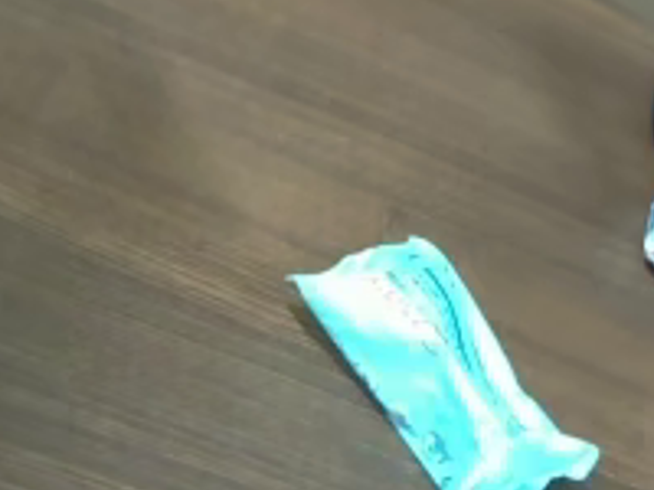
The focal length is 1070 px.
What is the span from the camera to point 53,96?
453mm

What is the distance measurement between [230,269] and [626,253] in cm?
22.8

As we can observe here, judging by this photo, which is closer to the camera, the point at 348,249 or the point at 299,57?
the point at 348,249

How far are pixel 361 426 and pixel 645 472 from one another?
136mm

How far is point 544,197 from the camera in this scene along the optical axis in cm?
55.6

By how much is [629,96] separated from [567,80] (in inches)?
1.76

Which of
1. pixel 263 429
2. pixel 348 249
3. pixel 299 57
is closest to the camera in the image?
pixel 263 429

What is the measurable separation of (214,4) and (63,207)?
170 millimetres

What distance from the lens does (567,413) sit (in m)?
0.466

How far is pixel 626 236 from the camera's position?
0.563 m

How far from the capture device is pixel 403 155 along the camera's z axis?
0.529 metres

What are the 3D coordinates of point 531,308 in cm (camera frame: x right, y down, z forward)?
(9.4, 2.9, 49.7)

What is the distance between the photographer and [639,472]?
0.461m

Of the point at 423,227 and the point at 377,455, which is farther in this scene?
the point at 423,227

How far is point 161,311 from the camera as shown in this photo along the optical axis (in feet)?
1.334

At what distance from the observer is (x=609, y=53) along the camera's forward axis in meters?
0.681

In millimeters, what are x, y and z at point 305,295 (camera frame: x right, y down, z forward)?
(-9, 20, 425)

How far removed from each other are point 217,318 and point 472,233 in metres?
0.152

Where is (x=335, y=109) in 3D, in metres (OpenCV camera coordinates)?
(0.004, -0.068, 0.529)

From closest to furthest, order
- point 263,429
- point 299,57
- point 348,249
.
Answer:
point 263,429
point 348,249
point 299,57

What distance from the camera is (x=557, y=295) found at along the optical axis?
1.679 ft

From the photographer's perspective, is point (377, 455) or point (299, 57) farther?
point (299, 57)

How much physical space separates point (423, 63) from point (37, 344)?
296 millimetres
